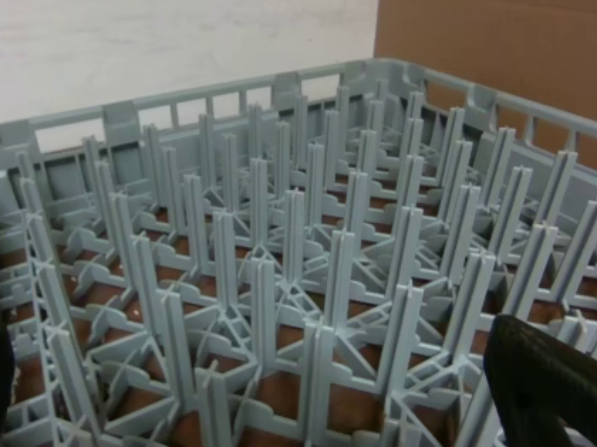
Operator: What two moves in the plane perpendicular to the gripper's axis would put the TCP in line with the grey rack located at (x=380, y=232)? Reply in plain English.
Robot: It's 11.3 centimetres to the right and 13.5 centimetres down.
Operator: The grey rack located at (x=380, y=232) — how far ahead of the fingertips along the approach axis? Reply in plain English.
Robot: 29.0 centimetres from the fingertips.
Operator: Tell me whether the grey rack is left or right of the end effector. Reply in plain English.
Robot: My answer: right.
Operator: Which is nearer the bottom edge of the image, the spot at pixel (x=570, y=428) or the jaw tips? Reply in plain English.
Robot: The spot at pixel (x=570, y=428) is closer to the bottom edge than the jaw tips.
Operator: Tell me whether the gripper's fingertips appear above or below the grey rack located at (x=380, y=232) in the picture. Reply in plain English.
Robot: The gripper's fingertips appear below the grey rack located at (x=380, y=232) in the picture.
